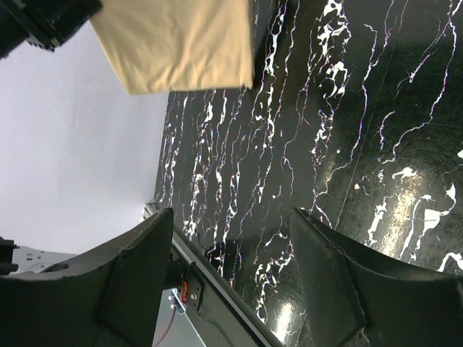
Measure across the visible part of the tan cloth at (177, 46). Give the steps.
Actual size ≈ 21.8 cm
Opposite edges: (103, 46), (252, 46)
Size in pixels = 252 − 103 = 149 px
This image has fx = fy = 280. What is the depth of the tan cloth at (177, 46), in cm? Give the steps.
Depth = focal length × actual size / size in pixels = 280 × 21.8 / 149 = 41.0 cm
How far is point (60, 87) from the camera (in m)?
0.676
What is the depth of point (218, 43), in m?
0.414
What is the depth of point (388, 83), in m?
0.296
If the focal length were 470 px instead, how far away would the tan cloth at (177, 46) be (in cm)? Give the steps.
Depth = focal length × actual size / size in pixels = 470 × 21.8 / 149 = 68.8 cm
